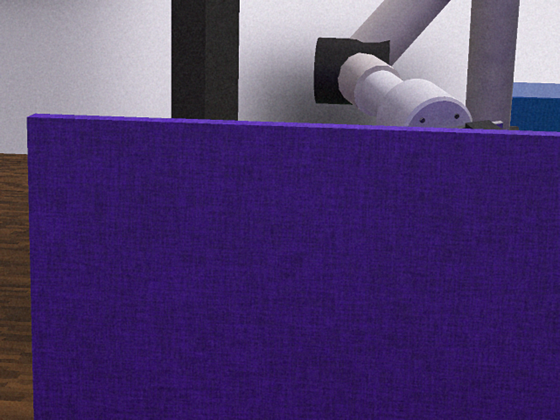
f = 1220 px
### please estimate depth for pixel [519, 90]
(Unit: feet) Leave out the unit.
15.3

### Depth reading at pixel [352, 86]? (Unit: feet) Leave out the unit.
4.0

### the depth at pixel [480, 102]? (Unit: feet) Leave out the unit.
4.7

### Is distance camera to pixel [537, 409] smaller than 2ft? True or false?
False

